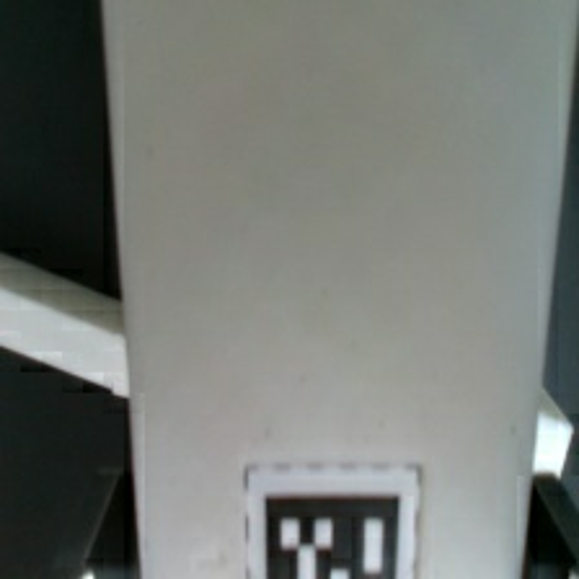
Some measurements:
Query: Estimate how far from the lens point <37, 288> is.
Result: 0.235 metres
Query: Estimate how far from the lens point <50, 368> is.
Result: 0.266 metres
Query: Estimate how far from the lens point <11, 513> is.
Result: 0.281 metres
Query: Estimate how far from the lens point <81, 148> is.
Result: 0.246 metres
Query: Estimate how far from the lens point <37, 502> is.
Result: 0.281 metres
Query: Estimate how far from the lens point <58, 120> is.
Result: 0.243 metres
